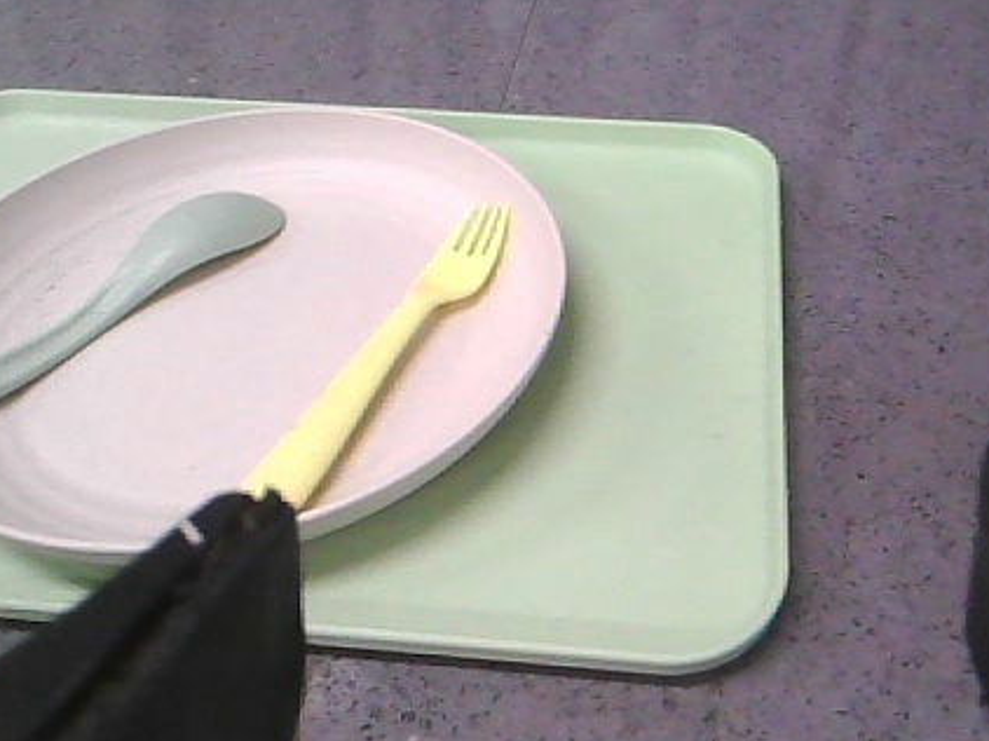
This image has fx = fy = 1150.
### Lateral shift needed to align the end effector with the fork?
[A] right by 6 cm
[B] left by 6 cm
B

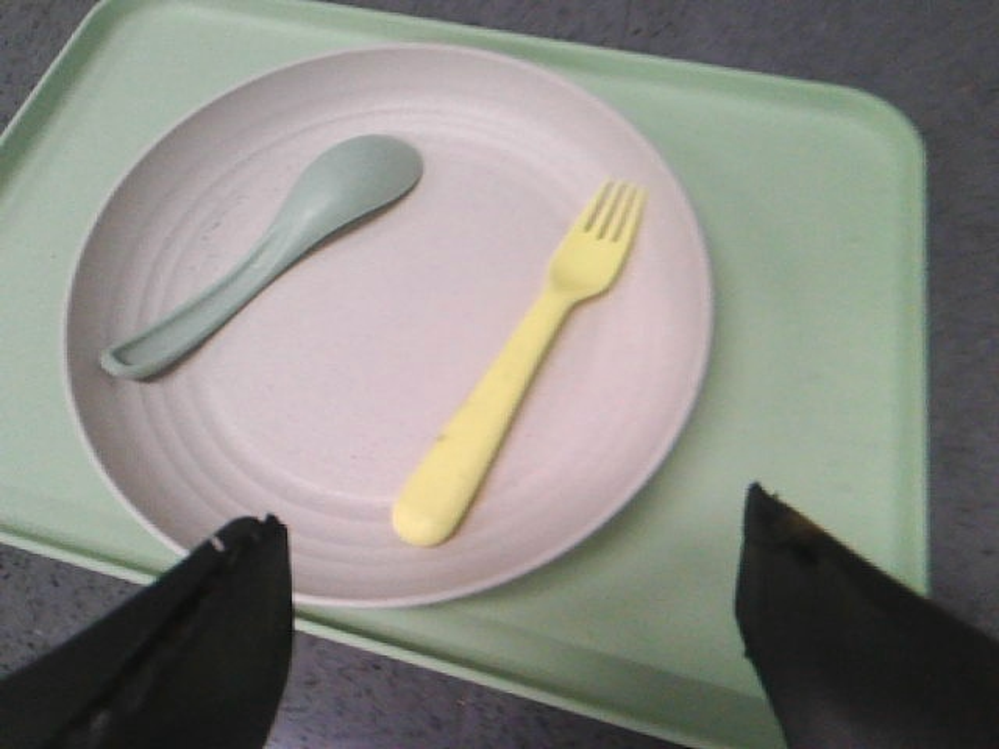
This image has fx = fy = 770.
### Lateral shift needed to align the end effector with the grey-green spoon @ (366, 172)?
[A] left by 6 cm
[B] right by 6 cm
A

